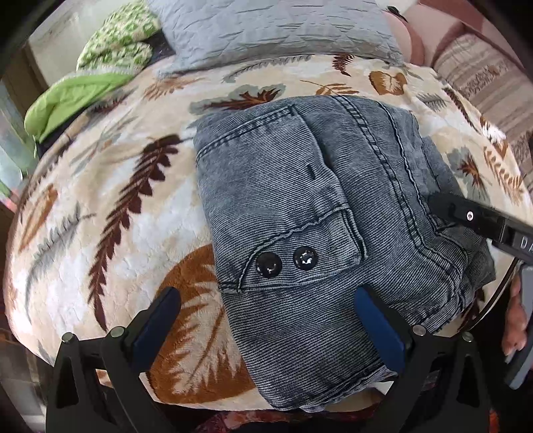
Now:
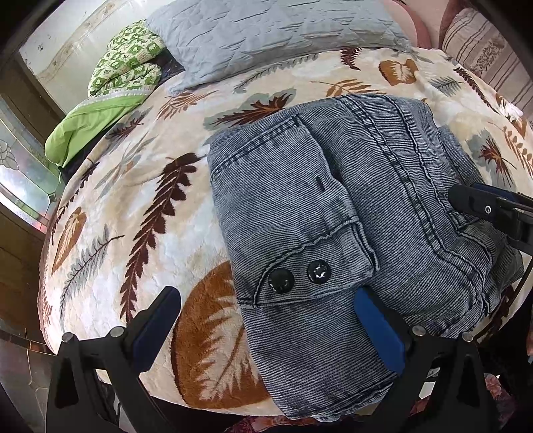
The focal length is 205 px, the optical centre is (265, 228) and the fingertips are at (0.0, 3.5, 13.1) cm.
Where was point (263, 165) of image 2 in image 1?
[253, 148]
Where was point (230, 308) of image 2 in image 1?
[207, 294]
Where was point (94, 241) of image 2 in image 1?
[64, 220]
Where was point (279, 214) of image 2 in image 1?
[268, 198]
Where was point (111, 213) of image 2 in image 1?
[83, 191]
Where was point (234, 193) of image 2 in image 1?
[222, 174]
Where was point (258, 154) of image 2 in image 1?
[250, 138]
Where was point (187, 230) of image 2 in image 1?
[164, 212]
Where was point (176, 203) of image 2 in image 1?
[154, 184]
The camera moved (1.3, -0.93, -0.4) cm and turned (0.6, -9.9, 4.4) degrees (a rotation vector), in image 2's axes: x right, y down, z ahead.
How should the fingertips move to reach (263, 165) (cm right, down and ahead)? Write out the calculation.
In image 1: (253, 148)
Lens distortion: small
Corrected for the turn = (253, 148) rotated by (-0.6, 9.9, -4.4) degrees = (282, 150)
Disparity in x = 282 − 263 = 19 px
Pixels from centre = 282 − 265 = 17 px
Depth = (focal length × move right − pixels from centre × move ahead) / disparity = (205 × 1.3 − 17 × (-0.4)) / 19 = (266.5 − (-6.8)) / 19 = 273.3 / 19 = 14.4 cm
Right of the camera ≈ -0.2 cm
Down from the camera ≈ -4.6 cm
From the fingertips = (right, down, depth) − fingertips = (-0.2, -4.6, 14.4) − (0.0, 3.5, 13.1) = (-0.2, -8.1, 1.3) cm
Between the fingers? no
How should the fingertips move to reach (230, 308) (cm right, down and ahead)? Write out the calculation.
In image 1: (207, 294)
Lens distortion: small
Corrected for the turn = (207, 294) rotated by (-0.6, 9.9, -4.4) degrees = (249, 297)
Disparity in x = 249 − 230 = 19 px
Pixels from centre = 249 − 265 = -16 px
Depth = (focal length × move right − pixels from centre × move ahead) / disparity = (205 × 1.3 − (-16) × (-0.4)) / 19 = (266.5 − 6.4) / 19 = 260.1 / 19 = 13.7 cm
Right of the camera ≈ -2.5 cm
Down from the camera ≈ 5.7 cm
From the fingertips = (right, down, depth) − fingertips = (-2.5, 5.7, 13.7) − (0.0, 3.5, 13.1) = (-2.5, 2.2, 0.6) cm
Between the fingers? no
